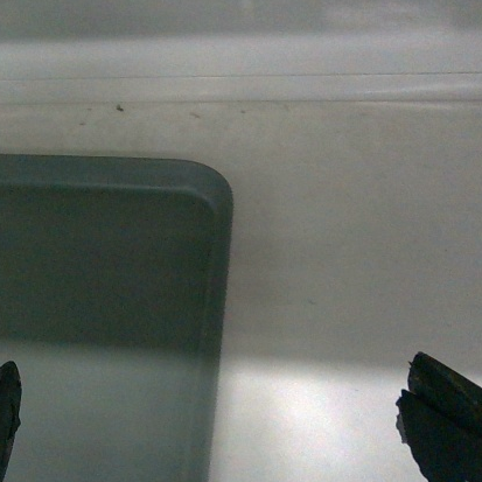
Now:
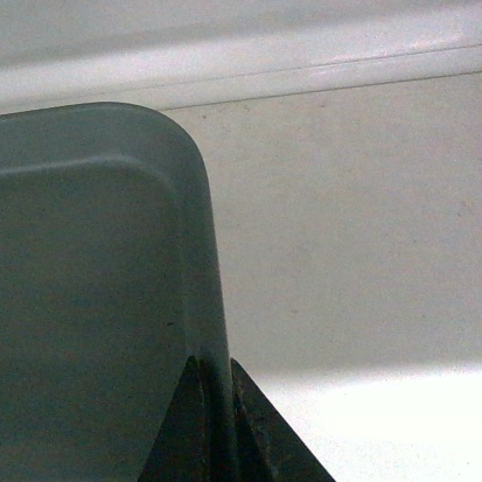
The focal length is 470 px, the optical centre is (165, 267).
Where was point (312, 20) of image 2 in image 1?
[363, 26]
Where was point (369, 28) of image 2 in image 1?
[420, 41]
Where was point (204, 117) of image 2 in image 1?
[243, 112]
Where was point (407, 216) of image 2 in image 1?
[439, 226]
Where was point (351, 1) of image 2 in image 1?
[405, 11]
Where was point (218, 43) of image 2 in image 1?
[266, 40]
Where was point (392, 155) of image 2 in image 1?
[430, 167]
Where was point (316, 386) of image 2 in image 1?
[326, 378]
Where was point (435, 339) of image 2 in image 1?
[457, 347]
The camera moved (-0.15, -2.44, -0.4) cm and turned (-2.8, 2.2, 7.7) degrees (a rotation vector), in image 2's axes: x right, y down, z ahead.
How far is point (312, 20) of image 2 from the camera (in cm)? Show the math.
In image 1: (363, 26)
Lens distortion: small
Without the rotation = (363, 26) rotated by (2.8, -2.2, -7.7) degrees = (311, -24)
Disparity in y = -24 - 20 = -44 px
Pixels from centre = -24 - 267 = -291 px
Depth = (focal length * move down - pixels from centre * move ahead) / disparity = (470 * (-2.44) - (-291) * (-0.4)) / (-44) = (-1146.8 - 116.4) / (-44) = -1263.2 / (-44) = 28.7 cm
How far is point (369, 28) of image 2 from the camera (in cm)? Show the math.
In image 1: (420, 41)
Lens distortion: small
Without the rotation = (420, 41) rotated by (2.8, -2.2, -7.7) degrees = (369, -15)
Disparity in y = -15 - 28 = -43 px
Pixels from centre = -15 - 267 = -282 px
Depth = (focal length * move down - pixels from centre * move ahead) / disparity = (470 * (-2.44) - (-282) * (-0.4)) / (-43) = (-1146.8 - 112.8) / (-43) = -1259.6 / (-43) = 29.3 cm
